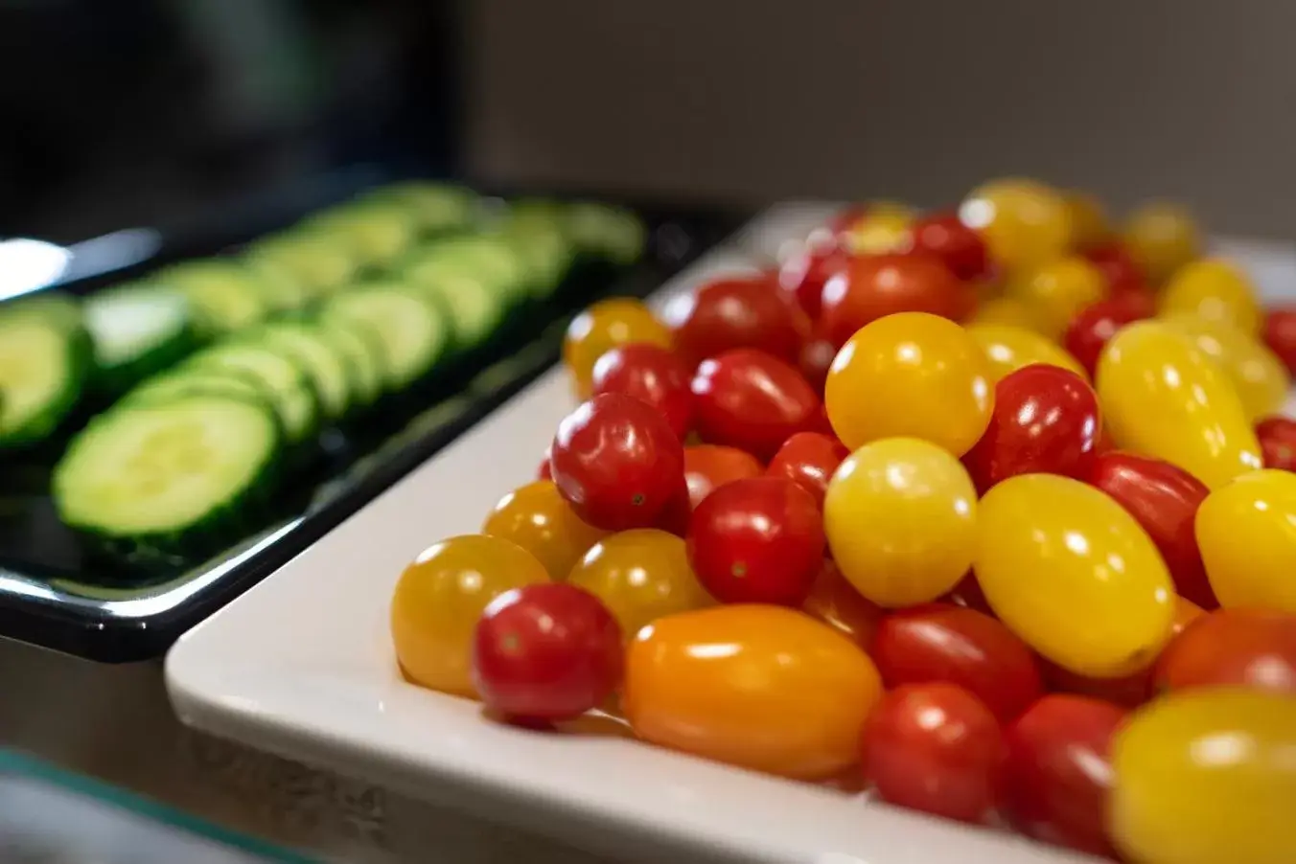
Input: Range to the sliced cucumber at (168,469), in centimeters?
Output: 34.1 cm
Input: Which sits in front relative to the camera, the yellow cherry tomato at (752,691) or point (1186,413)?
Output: the yellow cherry tomato at (752,691)
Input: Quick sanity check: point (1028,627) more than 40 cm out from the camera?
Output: nope
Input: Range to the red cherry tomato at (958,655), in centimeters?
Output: 26.6 cm
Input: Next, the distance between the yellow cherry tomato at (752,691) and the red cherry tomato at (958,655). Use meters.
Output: 0.032 m
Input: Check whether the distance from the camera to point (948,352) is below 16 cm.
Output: nope
